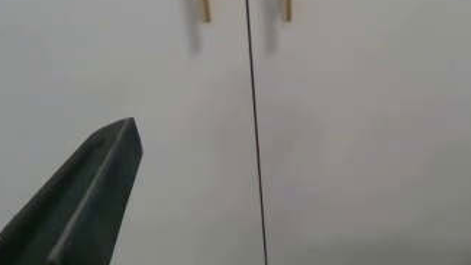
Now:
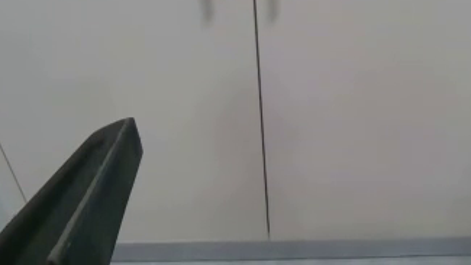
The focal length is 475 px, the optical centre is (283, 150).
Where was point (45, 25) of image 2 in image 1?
[8, 58]
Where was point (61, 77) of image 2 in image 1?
[29, 115]
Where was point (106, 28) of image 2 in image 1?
[78, 61]
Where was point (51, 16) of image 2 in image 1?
[14, 48]
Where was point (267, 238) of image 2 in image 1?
out of view
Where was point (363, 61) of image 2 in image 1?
[374, 97]
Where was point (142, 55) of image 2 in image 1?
[121, 91]
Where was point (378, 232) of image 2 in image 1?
out of view
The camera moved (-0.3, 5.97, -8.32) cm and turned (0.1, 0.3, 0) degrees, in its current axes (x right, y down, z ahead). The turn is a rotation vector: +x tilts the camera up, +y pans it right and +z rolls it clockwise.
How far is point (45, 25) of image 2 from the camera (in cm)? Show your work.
Same point in image 1: (8, 58)
Lens distortion: too large to triangulate
Estimated depth ≈ 60.4 cm
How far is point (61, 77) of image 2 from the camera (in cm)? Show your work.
Same point in image 1: (29, 115)
Lens distortion: small
With the camera's turn undone = (29, 115) rotated by (-0.1, -0.3, 0) degrees = (26, 116)
Shift in y = 116 - 77 = 39 px
Pixels from centre = 116 - 150 = -34 px
Depth = (focal length * move down - pixels from centre * move ahead) / shift = (475 * 5.97 - (-34) * (-8.32)) / 39 = (2835.75 - 282.88) / 39 = 2552.87 / 39 = 65.5 cm
